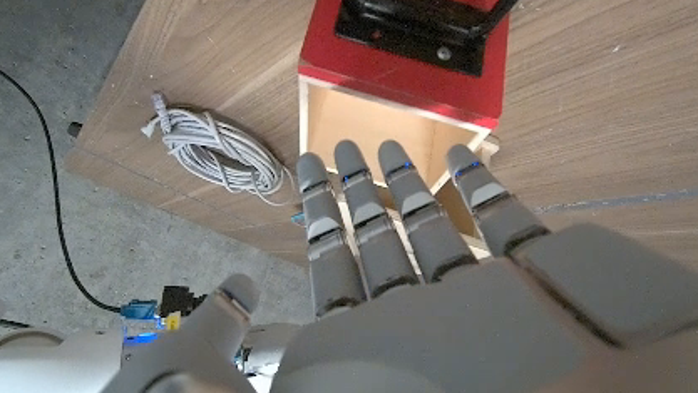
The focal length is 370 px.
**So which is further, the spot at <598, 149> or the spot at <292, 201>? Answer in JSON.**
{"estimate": "spot at <292, 201>"}

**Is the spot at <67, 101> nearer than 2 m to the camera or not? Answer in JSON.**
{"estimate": true}

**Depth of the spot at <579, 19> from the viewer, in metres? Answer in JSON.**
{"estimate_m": 0.234}

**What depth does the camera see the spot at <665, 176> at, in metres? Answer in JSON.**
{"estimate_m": 0.353}

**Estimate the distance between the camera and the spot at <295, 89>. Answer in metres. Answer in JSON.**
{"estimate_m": 0.363}

